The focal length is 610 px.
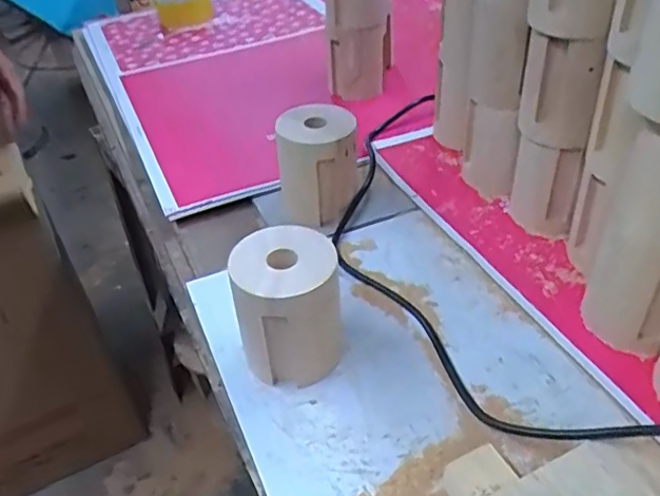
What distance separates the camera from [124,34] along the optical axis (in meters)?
1.247

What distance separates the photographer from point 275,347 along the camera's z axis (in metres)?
0.450

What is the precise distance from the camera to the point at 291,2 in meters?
1.319

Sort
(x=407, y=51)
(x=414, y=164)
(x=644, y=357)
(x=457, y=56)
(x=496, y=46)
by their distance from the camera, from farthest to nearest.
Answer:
(x=407, y=51), (x=414, y=164), (x=457, y=56), (x=496, y=46), (x=644, y=357)

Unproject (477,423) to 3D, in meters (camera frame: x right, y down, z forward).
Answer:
(0.106, 0.127, 0.440)

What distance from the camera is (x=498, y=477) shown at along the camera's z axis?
380 mm

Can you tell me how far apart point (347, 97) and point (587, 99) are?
43.8cm

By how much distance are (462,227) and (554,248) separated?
3.60 inches

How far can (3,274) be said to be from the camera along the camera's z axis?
0.906 metres

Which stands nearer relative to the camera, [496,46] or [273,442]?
[273,442]

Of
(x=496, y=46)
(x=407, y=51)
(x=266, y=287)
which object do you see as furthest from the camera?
(x=407, y=51)

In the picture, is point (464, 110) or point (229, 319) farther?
point (464, 110)

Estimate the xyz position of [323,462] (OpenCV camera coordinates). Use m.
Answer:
(-0.005, 0.149, 0.423)

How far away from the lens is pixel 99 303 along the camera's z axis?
64.92 inches

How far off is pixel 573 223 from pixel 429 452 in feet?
0.902

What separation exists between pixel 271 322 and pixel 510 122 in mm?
340

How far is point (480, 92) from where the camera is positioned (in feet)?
2.060

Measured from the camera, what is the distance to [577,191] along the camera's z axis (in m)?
0.560

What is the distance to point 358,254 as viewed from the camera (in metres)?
0.601

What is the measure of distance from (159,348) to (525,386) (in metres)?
1.034

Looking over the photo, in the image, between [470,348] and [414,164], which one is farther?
[414,164]

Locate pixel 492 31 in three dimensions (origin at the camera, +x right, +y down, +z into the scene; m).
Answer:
(0.154, -0.204, 0.574)

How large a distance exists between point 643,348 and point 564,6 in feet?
0.906
